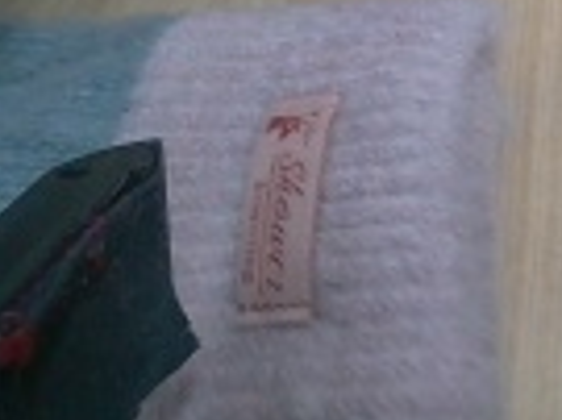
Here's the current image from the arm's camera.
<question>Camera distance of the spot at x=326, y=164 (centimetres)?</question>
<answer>13.7 centimeters.</answer>
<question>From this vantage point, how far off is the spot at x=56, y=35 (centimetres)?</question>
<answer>Estimated at 18.5 centimeters.</answer>
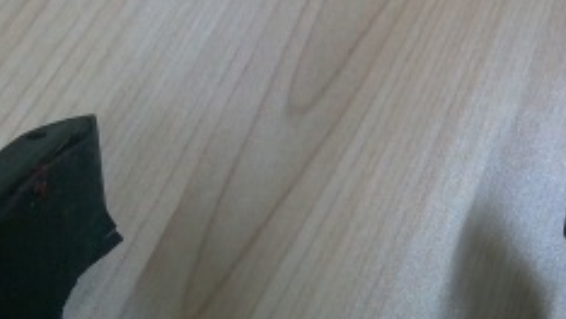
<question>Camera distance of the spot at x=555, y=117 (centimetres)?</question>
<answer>12.0 centimeters.</answer>
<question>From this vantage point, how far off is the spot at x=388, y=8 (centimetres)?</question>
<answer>Estimated at 13.2 centimeters.</answer>
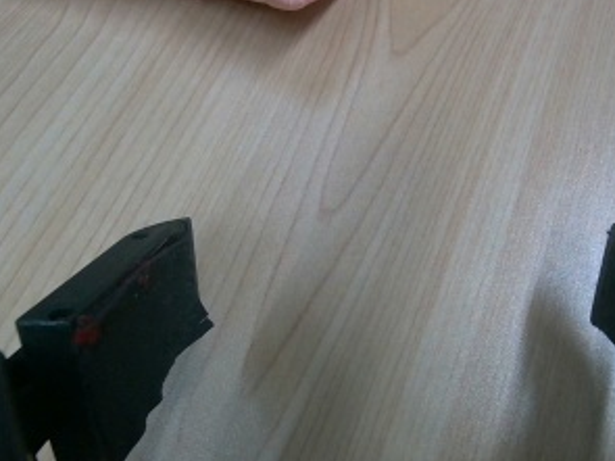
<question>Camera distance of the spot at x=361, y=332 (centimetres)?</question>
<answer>11.1 centimeters.</answer>
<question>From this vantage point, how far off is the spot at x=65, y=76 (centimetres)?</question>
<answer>Estimated at 16.7 centimeters.</answer>
